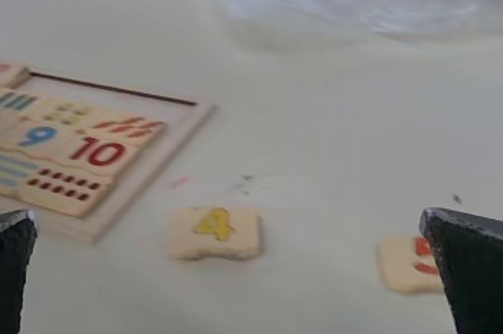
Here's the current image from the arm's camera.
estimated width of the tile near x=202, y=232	1.4 inches
